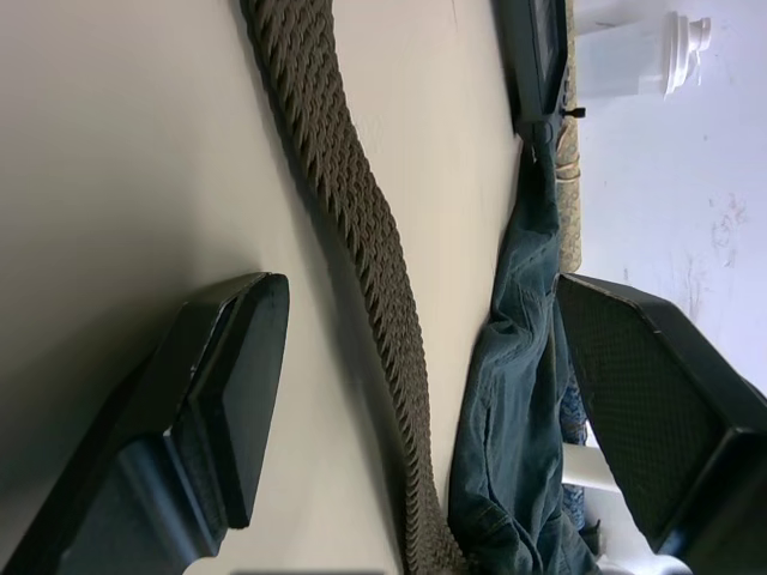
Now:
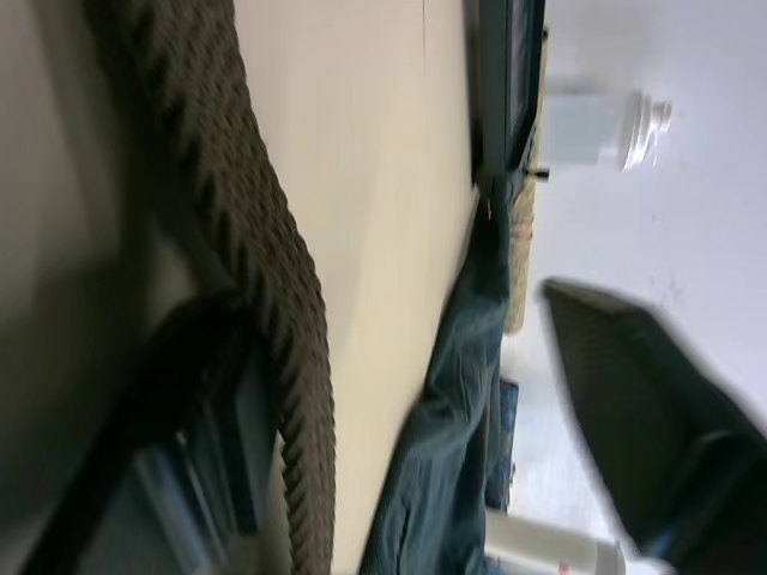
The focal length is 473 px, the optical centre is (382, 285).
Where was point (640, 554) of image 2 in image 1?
on the gripper
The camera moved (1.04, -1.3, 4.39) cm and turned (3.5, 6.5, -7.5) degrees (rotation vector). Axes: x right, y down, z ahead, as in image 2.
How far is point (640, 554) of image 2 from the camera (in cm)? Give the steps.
In image 1: it moves with the camera, so can't triangulate
Depth by eye ≈ 6.6 cm
